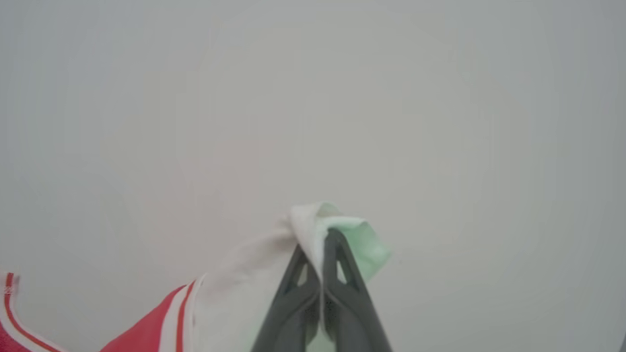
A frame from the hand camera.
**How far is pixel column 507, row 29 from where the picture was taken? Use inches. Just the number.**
13.4

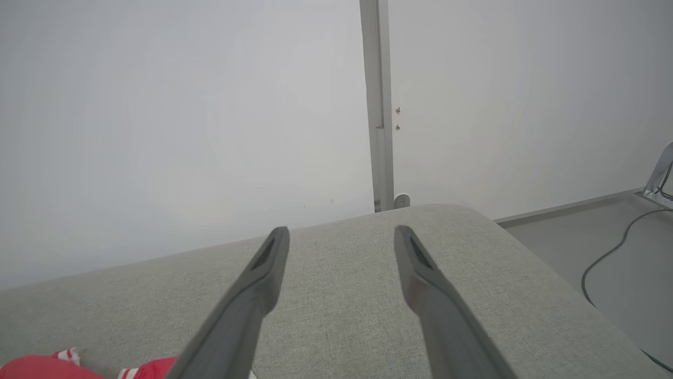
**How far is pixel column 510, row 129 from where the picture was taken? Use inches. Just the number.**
26.9

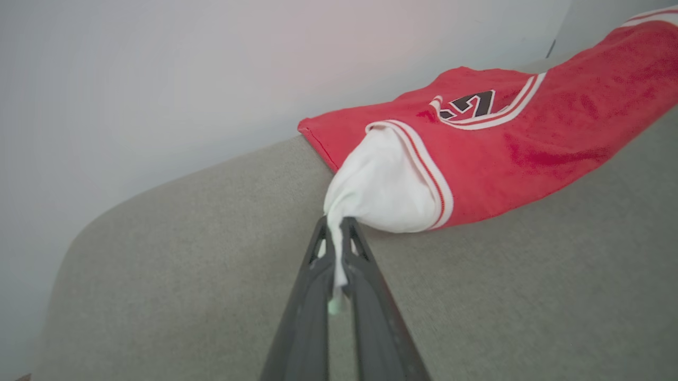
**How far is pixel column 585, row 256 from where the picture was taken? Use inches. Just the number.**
8.2

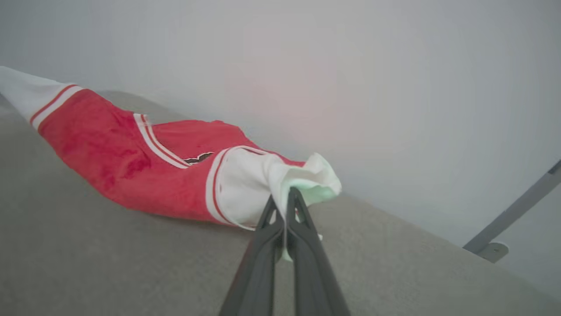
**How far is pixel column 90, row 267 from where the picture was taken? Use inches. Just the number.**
8.2

